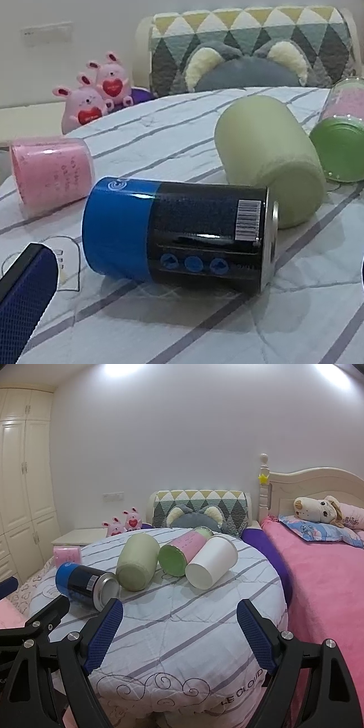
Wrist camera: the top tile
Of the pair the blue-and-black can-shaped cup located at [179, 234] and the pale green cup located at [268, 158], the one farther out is the pale green cup.
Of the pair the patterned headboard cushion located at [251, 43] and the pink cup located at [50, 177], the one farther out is the patterned headboard cushion.
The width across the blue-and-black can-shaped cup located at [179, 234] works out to 0.060 m.
